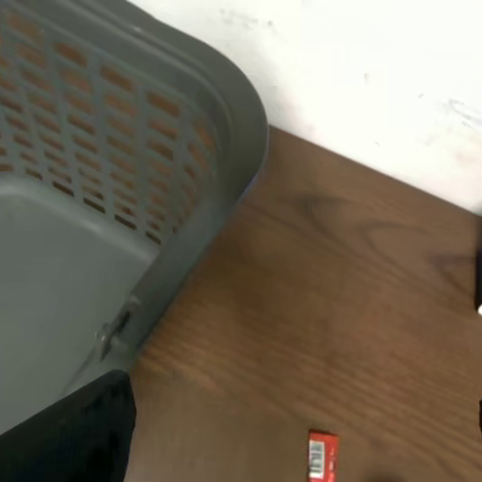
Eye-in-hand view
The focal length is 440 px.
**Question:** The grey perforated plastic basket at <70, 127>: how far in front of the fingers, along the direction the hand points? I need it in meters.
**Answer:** Around 0.311 m.

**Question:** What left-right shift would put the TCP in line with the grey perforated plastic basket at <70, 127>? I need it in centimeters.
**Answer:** 20.5 cm left.

